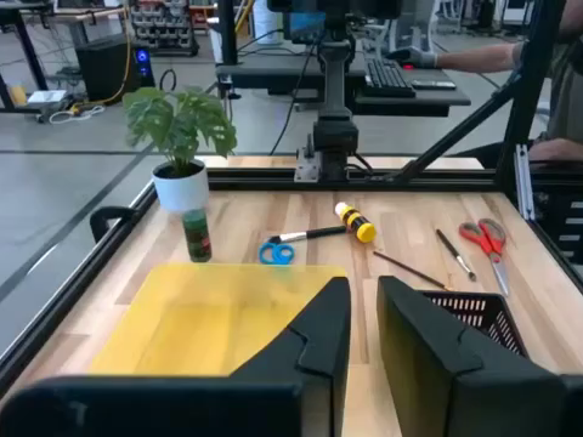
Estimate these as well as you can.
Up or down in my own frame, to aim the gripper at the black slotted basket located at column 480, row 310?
down

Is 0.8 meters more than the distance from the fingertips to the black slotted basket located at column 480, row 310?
yes

